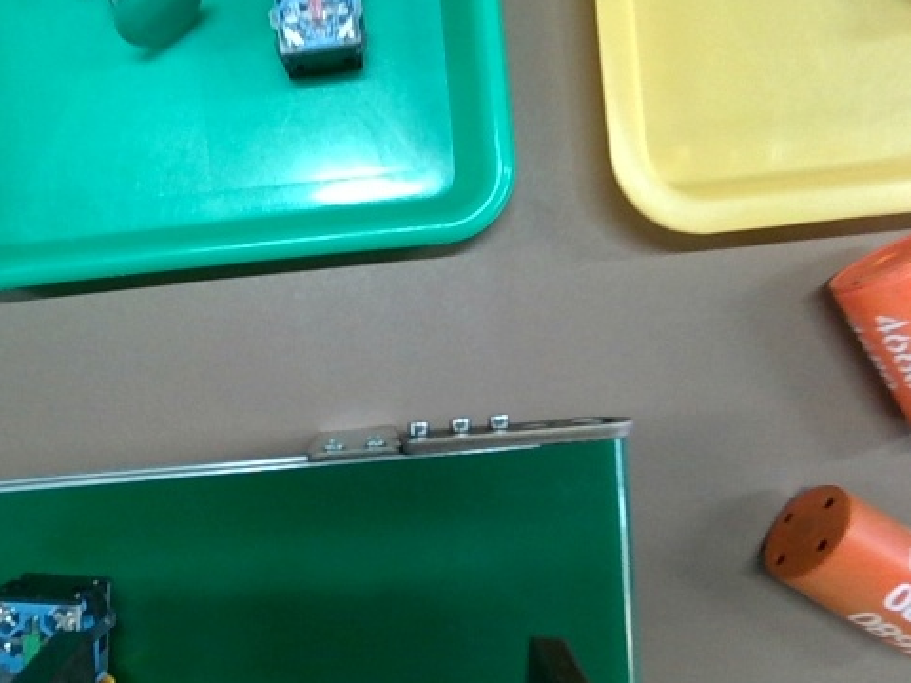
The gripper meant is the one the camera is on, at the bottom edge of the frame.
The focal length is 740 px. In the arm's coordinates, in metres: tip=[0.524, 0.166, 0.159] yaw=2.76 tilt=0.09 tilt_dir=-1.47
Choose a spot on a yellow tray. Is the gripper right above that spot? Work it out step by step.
Yellow tray: pixel (786, 78)
Where the gripper would land: (344, 548)
Error right in the image ≈ 0.185 m
Error up in the image ≈ 0.182 m
Image right, in the arm's axes = (cos(yaw), sin(yaw)) = (cos(2.76), sin(2.76)) = (-0.928, 0.372)
Image up, in the arm's axes = (-sin(yaw), cos(yaw)) = (-0.372, -0.928)
Move = error right × image right + error up × image up = 0.185 × (-0.928, 0.372) + 0.182 × (-0.372, -0.928) = (-0.239, -0.100) m
New position = tip + move = (0.524, 0.166) + (-0.239, -0.100) = (0.285, 0.066) m
Distance to move = √((-0.239)² + (-0.100)²) = 0.259 m
Lined up (within 0.02 m)? 0.259 ≥ 0.02, so no
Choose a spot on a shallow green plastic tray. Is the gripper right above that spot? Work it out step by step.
Shallow green plastic tray: pixel (63, 155)
Where the gripper would land: (344, 548)
Error right in the image ≈ -0.126 m
Error up in the image ≈ 0.158 m
Image right, in the arm's axes = (cos(yaw), sin(yaw)) = (cos(2.76), sin(2.76)) = (-0.928, 0.372)
Image up, in the arm's axes = (-sin(yaw), cos(yaw)) = (-0.372, -0.928)
Move = error right × image right + error up × image up = -0.126 × (-0.928, 0.372) + 0.158 × (-0.372, -0.928) = (0.058, -0.193) m
New position = tip + move = (0.524, 0.166) + (0.058, -0.193) = (0.582, -0.027) m
Distance to move = √(0.058² + (-0.193)²) = 0.202 m
Lined up (within 0.02 m)? 0.202 ≥ 0.02, so no
